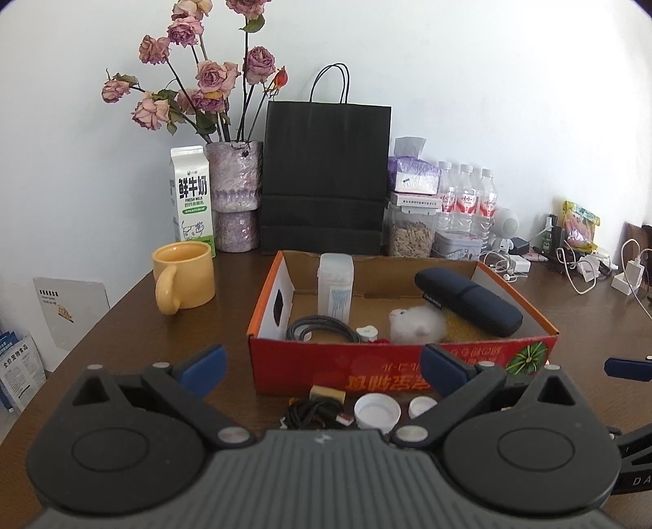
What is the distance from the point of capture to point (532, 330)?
0.302 m

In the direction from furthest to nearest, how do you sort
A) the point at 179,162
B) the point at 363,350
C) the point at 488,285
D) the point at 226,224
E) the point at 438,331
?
the point at 226,224 > the point at 179,162 > the point at 488,285 > the point at 438,331 > the point at 363,350

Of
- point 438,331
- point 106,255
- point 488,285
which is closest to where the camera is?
point 438,331

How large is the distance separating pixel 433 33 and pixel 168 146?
0.734 meters

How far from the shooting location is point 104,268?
77.2cm

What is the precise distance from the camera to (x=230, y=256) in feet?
2.062

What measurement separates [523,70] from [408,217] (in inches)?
23.59

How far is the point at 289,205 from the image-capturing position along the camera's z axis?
620 mm

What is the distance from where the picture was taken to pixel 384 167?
0.581 metres

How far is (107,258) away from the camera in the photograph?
0.761 m

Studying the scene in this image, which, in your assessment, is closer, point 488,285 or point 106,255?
point 488,285

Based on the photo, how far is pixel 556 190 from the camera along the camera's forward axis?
0.711 metres

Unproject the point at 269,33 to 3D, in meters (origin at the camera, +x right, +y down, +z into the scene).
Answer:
(-0.129, -0.572, 0.555)

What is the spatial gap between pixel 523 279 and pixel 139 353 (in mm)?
744

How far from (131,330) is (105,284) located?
0.617 meters

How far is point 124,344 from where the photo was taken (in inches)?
12.89

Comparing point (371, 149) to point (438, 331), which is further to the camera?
point (371, 149)

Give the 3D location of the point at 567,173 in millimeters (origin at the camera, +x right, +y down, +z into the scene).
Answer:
(765, -309, 688)

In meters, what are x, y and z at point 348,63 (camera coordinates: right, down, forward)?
(0.058, -0.490, 0.595)

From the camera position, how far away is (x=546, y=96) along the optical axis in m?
0.600

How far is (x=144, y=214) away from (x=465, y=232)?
32.88 inches

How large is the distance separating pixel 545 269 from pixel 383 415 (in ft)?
2.283

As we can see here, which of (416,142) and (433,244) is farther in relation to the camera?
(433,244)
